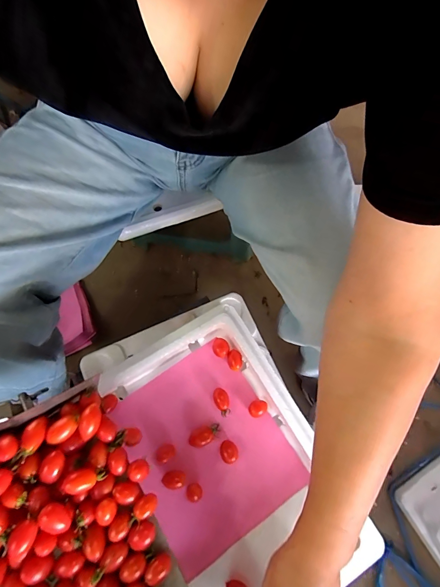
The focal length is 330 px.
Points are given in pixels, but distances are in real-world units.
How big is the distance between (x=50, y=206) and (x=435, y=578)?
94.9cm

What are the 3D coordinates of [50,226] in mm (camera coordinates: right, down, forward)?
(-200, -79, 385)

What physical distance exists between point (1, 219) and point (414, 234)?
14.83 inches

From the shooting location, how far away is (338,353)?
27.3cm

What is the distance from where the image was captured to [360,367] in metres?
0.256

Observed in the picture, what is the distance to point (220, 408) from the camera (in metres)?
0.438

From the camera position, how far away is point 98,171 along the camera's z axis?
1.368ft

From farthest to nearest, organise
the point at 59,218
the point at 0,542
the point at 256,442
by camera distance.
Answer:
the point at 256,442
the point at 59,218
the point at 0,542

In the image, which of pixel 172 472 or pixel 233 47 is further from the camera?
pixel 172 472

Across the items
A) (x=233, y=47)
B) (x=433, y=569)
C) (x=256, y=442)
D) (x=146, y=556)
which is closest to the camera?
(x=233, y=47)

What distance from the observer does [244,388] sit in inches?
18.19

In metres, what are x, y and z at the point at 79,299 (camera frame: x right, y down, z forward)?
(-0.317, 0.013, 0.733)

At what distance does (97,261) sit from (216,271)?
0.344 m

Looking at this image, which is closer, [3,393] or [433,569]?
[3,393]

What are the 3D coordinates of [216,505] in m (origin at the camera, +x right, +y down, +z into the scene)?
(-0.004, 0.272, 0.417)

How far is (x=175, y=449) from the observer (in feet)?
1.407

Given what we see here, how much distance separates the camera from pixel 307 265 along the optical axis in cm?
33.6

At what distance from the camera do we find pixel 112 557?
319 mm

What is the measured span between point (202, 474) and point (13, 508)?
0.210 m

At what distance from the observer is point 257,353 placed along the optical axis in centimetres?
43.3

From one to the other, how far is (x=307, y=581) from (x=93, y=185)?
47.6 centimetres

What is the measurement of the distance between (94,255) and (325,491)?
1.374 feet

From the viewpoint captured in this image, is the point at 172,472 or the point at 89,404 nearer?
the point at 89,404
